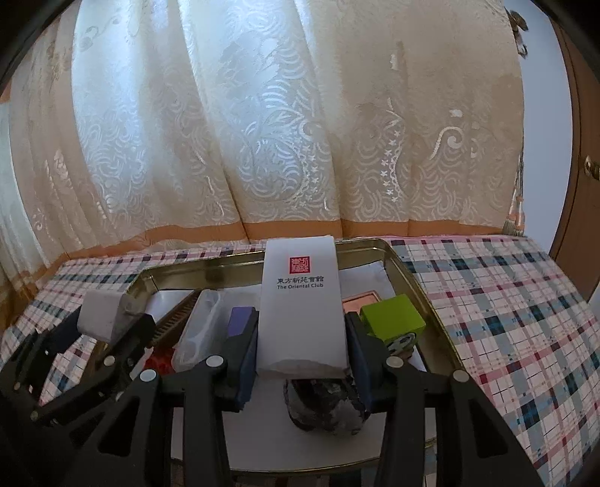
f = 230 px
Between the spot at pixel x=195, y=318 and the white box at x=302, y=300, the lens is nearest to the white box at x=302, y=300.
Between the spot at pixel x=284, y=138 and the spot at pixel x=302, y=348, the lens is nearest to the spot at pixel x=302, y=348.
Between the spot at pixel x=321, y=81 and the spot at pixel x=368, y=223, the lens is nearest to the spot at pixel x=321, y=81.
Between the spot at pixel x=105, y=226 and the spot at pixel x=297, y=317, the lens is nearest to the spot at pixel x=297, y=317.
Going straight from the spot at pixel x=195, y=318 to the white box at x=302, y=300 covers 3.8 inches.
The distance from the spot at pixel x=284, y=138 to the spot at pixel x=302, y=348 is 9.7 inches.
